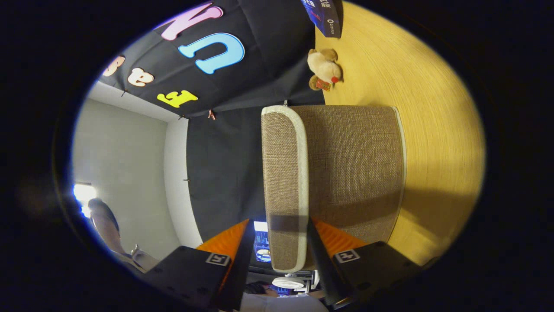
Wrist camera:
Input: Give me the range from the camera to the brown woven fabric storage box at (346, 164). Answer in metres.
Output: The camera is 0.146 m from the brown woven fabric storage box at (346, 164).
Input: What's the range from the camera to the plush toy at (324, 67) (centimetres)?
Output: It's about 29.1 cm away.
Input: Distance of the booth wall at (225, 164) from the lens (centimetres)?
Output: I'd say 125.6 cm.
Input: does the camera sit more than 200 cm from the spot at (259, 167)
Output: No
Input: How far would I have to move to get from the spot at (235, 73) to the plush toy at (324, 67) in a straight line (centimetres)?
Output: Straight line: 70.0 cm.
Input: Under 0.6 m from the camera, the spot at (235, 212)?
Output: No
